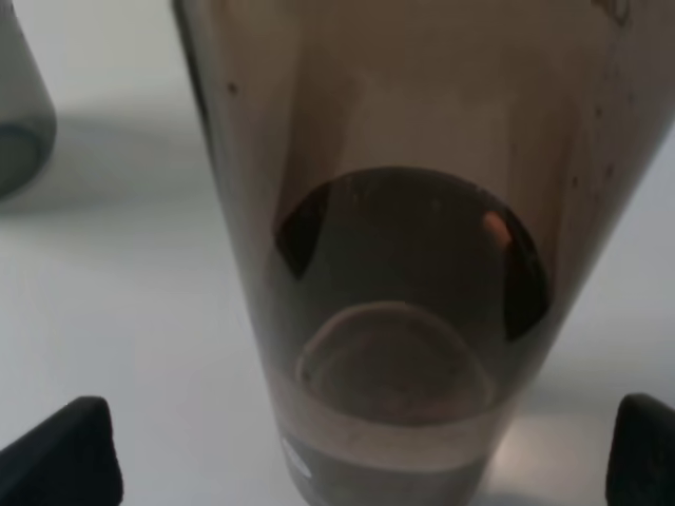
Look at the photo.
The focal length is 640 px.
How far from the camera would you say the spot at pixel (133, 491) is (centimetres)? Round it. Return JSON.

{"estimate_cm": 18}

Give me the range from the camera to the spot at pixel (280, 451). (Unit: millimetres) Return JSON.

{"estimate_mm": 187}

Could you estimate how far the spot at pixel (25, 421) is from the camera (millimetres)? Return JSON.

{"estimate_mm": 190}

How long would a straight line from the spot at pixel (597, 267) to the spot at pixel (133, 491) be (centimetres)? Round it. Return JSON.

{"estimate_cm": 17}

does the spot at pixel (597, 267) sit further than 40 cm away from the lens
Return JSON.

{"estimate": false}

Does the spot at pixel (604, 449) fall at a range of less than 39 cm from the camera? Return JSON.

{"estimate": true}

